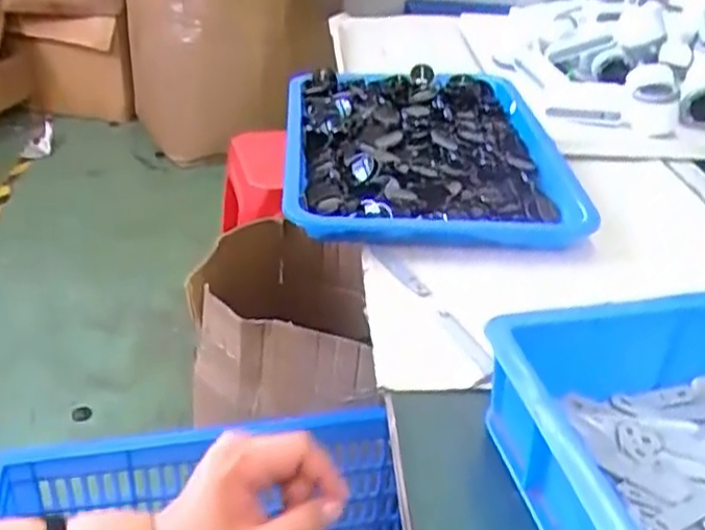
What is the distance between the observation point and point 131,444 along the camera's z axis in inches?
36.41

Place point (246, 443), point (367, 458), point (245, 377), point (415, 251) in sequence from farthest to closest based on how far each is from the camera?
point (245, 377)
point (367, 458)
point (415, 251)
point (246, 443)

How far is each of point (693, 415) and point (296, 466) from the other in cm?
29.3

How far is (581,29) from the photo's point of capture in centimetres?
115.0

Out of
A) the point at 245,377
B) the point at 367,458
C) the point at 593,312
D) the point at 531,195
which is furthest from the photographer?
the point at 245,377

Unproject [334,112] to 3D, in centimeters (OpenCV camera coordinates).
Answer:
(-2.4, -20.1, 97.2)

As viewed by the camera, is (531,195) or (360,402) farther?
(360,402)

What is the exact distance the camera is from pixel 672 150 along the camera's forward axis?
96.8 centimetres

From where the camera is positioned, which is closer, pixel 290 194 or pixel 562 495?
pixel 562 495

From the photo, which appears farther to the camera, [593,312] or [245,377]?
[245,377]

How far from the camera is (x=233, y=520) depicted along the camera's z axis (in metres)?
0.447

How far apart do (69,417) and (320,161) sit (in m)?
1.009

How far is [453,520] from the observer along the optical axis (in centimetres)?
48.4

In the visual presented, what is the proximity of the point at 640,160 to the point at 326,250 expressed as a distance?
0.612 metres

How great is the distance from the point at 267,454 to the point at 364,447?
601 mm

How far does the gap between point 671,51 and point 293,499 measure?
86.9 centimetres

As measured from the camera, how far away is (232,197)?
5.422ft

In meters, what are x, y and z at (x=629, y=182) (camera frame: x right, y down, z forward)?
(0.361, -0.108, 0.965)

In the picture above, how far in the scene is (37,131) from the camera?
8.339 ft

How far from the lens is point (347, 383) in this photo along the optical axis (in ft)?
3.711

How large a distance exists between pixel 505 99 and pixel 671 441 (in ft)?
2.147

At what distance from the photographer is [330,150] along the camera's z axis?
2.874 feet

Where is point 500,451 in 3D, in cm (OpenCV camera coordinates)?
(10.4, 13.1, 52.0)
